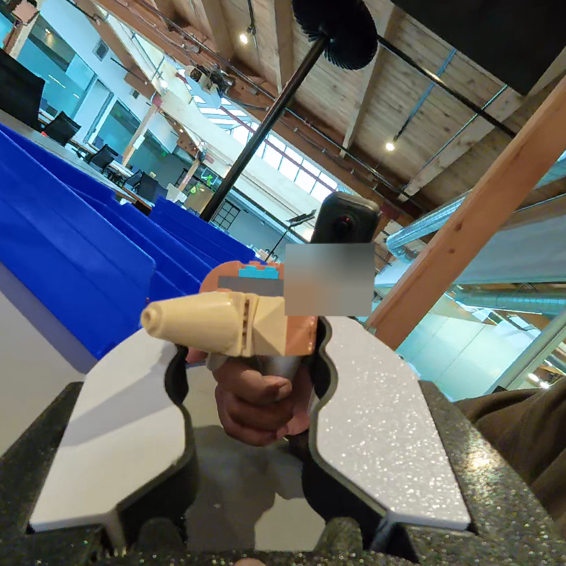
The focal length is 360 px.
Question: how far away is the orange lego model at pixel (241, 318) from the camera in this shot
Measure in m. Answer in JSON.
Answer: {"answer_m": 0.093}

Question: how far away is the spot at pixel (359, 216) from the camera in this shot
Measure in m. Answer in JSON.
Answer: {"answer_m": 0.278}

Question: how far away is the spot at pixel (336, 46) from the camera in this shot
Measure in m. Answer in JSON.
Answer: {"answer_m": 1.668}

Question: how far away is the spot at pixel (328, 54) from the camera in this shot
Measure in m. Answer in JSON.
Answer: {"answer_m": 1.723}

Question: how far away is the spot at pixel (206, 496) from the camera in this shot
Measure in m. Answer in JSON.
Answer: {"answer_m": 0.222}

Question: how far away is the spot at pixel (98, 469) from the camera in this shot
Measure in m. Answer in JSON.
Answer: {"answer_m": 0.061}

